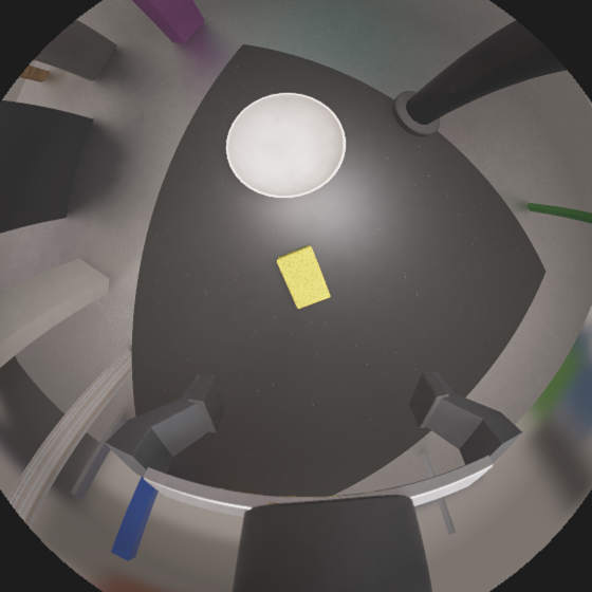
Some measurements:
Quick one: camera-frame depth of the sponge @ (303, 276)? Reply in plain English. 13.2 inches, roughly.
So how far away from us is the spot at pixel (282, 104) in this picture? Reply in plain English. 9.2 inches, roughly.
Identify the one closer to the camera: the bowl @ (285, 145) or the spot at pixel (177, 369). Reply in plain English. The bowl @ (285, 145) is nearer.
